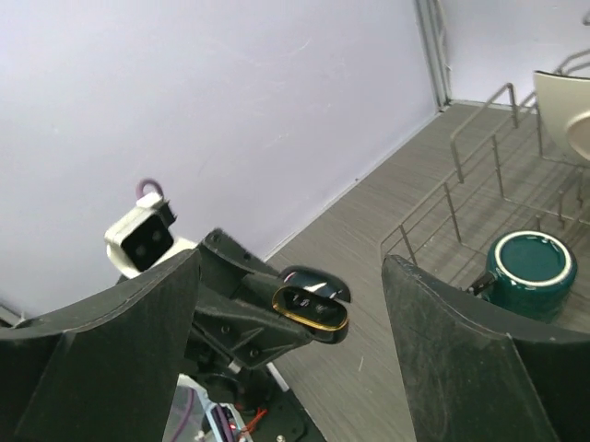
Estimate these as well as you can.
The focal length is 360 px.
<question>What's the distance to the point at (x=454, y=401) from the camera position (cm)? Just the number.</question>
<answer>8.3</answer>
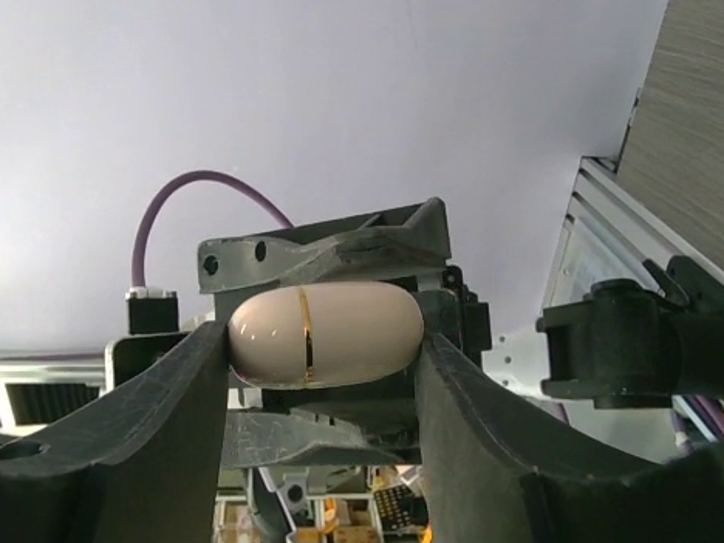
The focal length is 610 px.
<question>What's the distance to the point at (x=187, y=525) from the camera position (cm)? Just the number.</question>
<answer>9.7</answer>
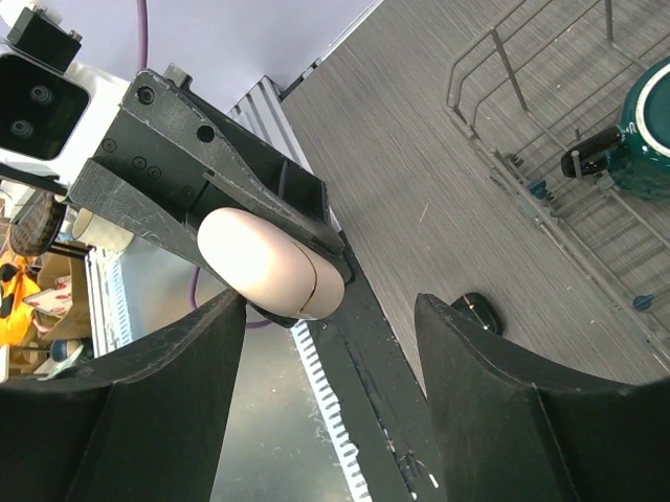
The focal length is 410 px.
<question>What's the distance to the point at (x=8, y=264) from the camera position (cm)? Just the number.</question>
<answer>247.1</answer>
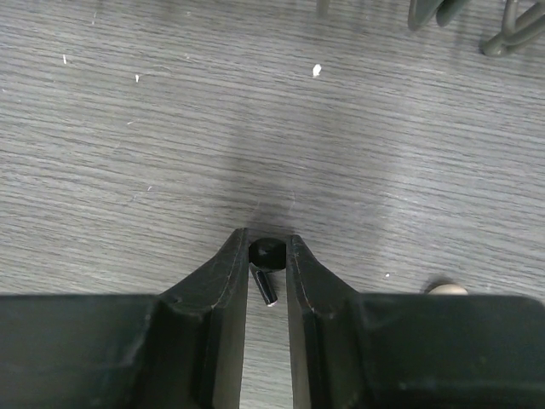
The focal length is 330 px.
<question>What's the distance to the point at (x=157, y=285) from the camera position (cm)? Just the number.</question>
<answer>15.8</answer>
